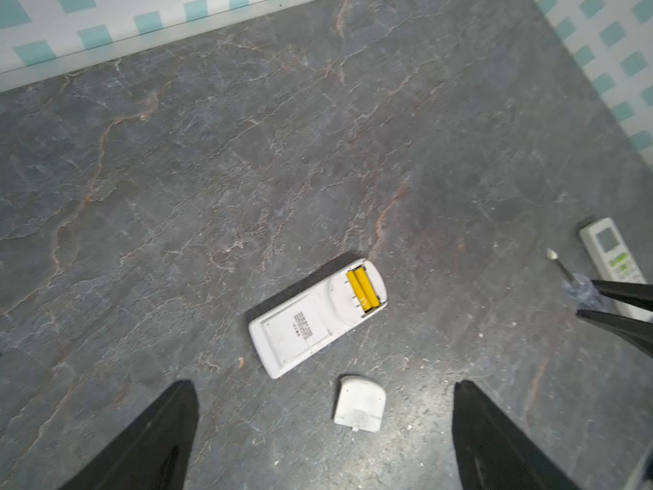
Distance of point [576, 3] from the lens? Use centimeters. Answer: About 54.3cm.
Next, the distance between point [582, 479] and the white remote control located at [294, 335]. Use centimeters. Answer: About 37.8cm.
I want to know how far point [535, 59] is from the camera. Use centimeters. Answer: About 51.7cm.
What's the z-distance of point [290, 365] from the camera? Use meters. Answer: About 0.304m.
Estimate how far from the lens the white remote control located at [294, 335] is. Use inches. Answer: About 12.2in.
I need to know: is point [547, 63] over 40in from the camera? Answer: No.
